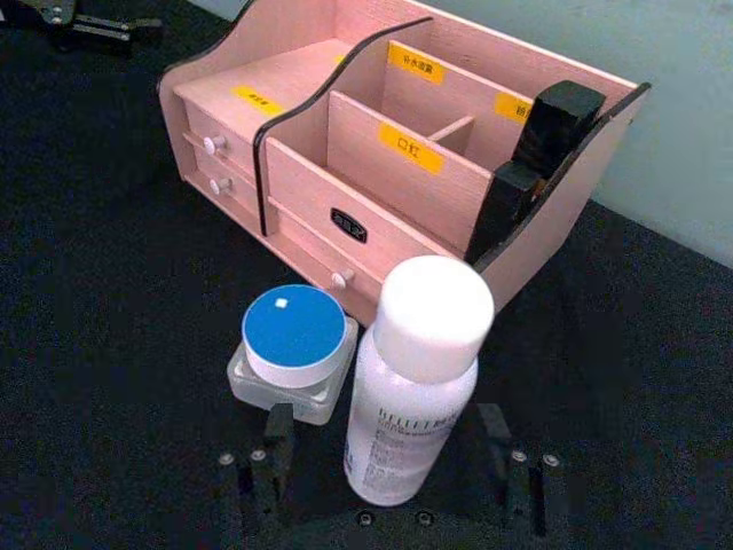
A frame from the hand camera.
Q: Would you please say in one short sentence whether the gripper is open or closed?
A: The gripper is open.
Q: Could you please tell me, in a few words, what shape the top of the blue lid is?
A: Round and flat
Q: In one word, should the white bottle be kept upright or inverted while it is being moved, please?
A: Upright
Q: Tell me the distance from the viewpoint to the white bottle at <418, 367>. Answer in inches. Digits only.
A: 5.5
